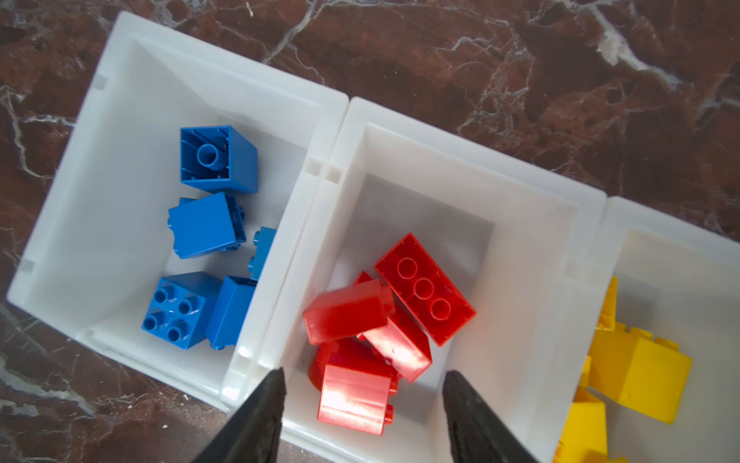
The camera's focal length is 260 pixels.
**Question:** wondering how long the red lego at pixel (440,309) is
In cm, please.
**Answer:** 6.5 cm.

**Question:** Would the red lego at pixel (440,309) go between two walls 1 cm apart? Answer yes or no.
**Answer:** No.

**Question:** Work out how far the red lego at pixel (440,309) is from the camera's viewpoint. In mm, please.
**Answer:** 169 mm.

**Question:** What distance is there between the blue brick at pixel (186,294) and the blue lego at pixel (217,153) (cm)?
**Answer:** 8.2 cm.

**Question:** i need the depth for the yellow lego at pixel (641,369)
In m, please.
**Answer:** 0.151 m.

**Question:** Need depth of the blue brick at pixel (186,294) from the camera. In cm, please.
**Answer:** 15.8 cm.

